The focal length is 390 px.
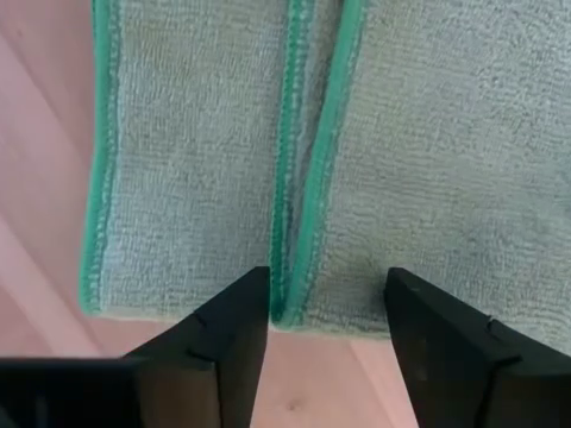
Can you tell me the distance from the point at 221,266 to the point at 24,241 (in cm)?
6.7

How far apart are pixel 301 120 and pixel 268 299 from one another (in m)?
0.049

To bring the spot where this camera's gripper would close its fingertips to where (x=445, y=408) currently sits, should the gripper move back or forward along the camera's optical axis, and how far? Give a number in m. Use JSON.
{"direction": "back", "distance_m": 0.039}

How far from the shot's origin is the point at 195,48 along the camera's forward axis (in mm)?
104

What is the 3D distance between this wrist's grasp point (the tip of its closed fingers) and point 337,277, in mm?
5

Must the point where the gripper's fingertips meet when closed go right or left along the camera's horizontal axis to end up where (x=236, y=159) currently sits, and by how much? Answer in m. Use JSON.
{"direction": "left", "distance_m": 0.027}

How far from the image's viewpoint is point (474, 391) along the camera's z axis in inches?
2.41

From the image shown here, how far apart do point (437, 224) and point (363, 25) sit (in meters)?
0.059

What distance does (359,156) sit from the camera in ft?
0.353

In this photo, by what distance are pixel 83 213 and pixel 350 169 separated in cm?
8.5

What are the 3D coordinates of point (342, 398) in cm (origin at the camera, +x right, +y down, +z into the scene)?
(2.2, 7.1, 14.6)

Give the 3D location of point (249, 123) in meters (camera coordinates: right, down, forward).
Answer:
(-0.010, -0.025, 0.109)

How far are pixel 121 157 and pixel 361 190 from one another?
0.222 ft

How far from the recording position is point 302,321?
11.5cm

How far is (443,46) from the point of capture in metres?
0.103

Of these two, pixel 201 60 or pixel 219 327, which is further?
pixel 201 60

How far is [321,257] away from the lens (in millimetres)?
111

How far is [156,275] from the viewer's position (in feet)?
0.373

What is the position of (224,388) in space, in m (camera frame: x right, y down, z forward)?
(-0.010, 0.028, 0.061)

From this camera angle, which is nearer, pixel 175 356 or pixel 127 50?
pixel 175 356

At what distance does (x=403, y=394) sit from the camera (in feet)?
0.483

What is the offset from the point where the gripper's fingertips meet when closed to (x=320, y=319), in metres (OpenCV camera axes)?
(-0.003, 0.011, 0.006)

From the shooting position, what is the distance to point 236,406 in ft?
0.227

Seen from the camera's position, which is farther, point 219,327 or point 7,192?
point 7,192

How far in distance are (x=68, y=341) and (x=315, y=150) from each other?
107 millimetres
